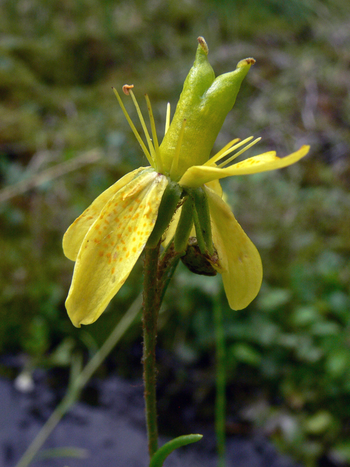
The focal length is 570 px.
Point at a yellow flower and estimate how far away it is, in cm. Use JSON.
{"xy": [179, 174], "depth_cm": 4.8}
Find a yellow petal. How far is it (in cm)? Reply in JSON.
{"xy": [113, 246], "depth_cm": 4.6}
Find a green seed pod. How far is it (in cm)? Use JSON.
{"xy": [200, 112], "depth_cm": 4.7}
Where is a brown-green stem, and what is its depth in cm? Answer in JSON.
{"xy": [150, 318], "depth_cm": 4.5}
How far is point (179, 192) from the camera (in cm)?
4.6
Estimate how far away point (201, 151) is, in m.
0.05
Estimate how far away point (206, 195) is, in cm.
4.7
